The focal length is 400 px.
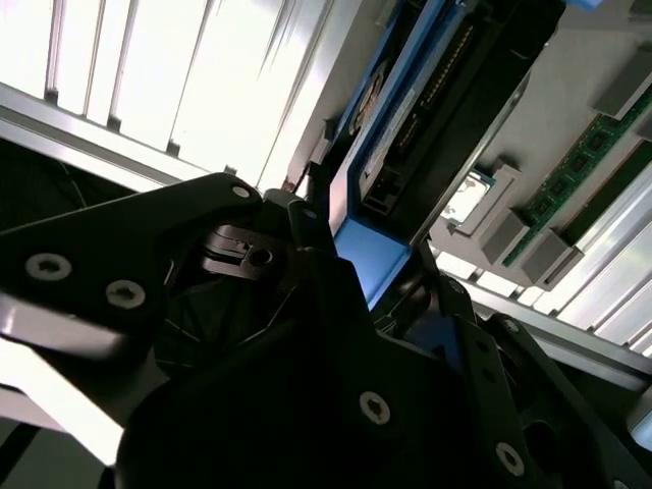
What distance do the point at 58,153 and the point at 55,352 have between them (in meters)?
0.255

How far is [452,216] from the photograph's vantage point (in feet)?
0.863

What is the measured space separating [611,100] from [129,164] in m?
0.299

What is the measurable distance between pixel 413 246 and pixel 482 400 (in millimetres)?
52

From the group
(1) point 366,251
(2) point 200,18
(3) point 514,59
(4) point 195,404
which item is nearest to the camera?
(4) point 195,404

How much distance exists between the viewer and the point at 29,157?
3.596ft

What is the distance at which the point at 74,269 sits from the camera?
0.064 m

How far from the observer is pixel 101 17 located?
8.87 inches

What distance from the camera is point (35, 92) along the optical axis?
0.246 meters

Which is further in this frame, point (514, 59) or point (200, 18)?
point (200, 18)

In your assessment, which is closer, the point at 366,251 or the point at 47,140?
the point at 366,251

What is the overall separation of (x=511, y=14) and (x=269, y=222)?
0.077m

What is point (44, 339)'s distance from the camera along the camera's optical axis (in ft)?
0.199

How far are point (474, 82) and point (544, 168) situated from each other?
0.191 metres

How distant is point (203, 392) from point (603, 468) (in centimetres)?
7.9

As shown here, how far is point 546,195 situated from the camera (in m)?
0.256

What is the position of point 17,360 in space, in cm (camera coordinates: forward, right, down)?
(6.2, -4.8, 1.8)

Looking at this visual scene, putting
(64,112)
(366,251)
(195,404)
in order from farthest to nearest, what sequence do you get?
(64,112), (366,251), (195,404)

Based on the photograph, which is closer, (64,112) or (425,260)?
(425,260)

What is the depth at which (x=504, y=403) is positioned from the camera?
79 millimetres

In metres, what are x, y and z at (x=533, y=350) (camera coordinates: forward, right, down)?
(0.110, 0.058, 0.030)

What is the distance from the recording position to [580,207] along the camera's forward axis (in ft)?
0.886

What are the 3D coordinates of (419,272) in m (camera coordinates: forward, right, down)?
(0.126, 0.030, 0.009)
